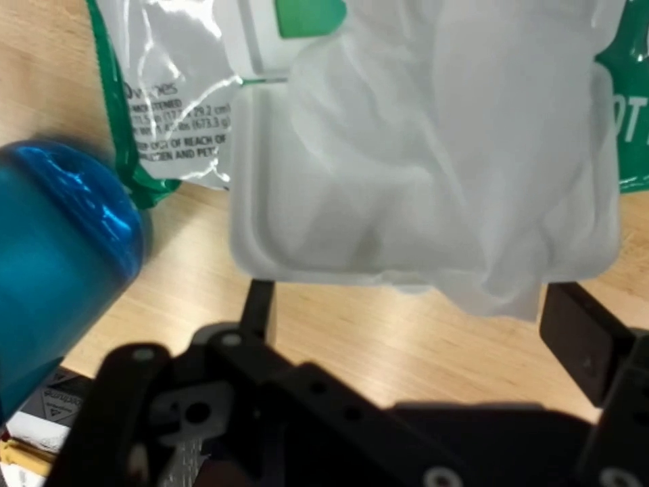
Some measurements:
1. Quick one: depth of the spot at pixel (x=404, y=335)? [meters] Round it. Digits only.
0.26
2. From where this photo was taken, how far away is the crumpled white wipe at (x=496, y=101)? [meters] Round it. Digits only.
0.12
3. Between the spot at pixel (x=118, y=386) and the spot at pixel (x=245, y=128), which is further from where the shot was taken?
spot at pixel (x=245, y=128)
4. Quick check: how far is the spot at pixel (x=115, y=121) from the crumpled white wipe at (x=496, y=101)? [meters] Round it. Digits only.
0.13
